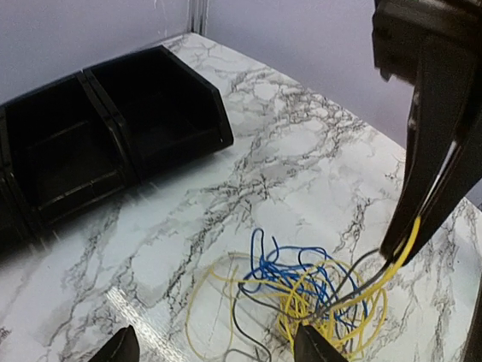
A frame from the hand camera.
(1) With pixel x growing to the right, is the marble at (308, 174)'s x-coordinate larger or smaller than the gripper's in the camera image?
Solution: Larger
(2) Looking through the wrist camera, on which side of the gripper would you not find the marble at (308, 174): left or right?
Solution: Left
